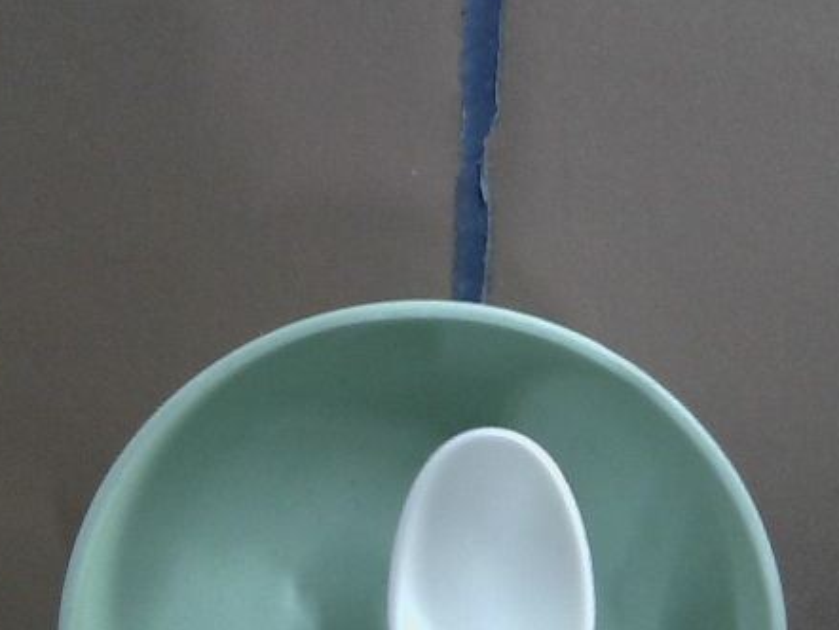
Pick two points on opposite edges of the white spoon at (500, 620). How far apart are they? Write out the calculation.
Physical size ≈ 3.5 cm
Edges: (390, 620), (593, 620)
Apparent size = 593 − 390 = 203 px
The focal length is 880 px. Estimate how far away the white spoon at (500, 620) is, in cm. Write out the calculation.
Distance from the camera = focal length × physical size ÷ apparent size = 880 × 3.5 ÷ 203 = 15.2 cm
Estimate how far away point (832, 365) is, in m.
0.215
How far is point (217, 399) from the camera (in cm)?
16.3
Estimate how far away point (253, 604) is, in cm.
20.3
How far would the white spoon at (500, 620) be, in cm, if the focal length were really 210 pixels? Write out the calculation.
Distance from the camera = focal length × physical size ÷ apparent size = 210 × 3.5 ÷ 203 = 3.6 cm
